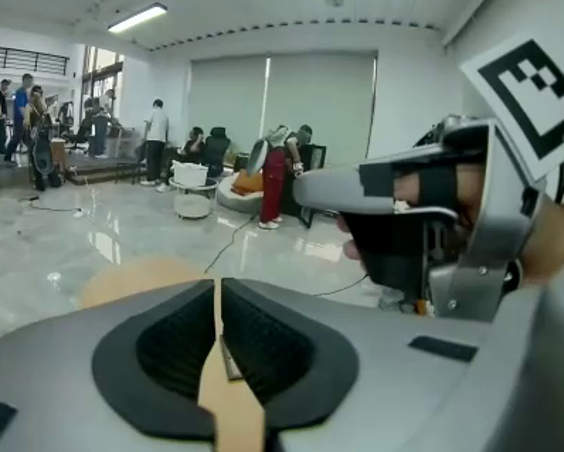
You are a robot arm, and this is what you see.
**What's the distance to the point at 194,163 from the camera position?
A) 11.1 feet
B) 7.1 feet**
A)

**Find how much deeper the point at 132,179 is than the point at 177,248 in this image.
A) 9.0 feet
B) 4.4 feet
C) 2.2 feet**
B)

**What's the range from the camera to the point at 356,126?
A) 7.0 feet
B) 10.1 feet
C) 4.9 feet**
B)

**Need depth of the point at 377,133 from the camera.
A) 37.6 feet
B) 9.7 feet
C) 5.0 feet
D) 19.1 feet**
B)

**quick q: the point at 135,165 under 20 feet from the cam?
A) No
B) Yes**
B)

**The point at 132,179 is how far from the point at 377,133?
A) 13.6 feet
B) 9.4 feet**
A)

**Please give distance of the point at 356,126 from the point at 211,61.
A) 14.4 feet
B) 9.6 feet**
B)

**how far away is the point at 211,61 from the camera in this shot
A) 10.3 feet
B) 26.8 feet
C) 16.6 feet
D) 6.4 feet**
A)

